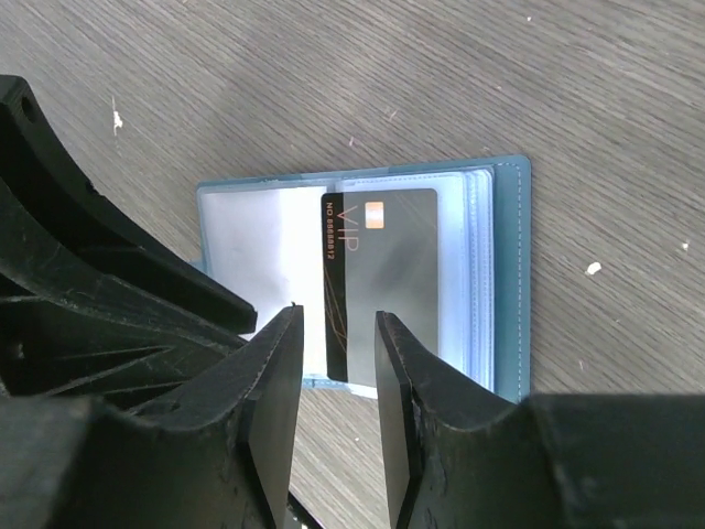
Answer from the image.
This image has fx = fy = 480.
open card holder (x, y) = column 510, row 276
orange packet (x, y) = Not in this picture
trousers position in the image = No trousers in this image
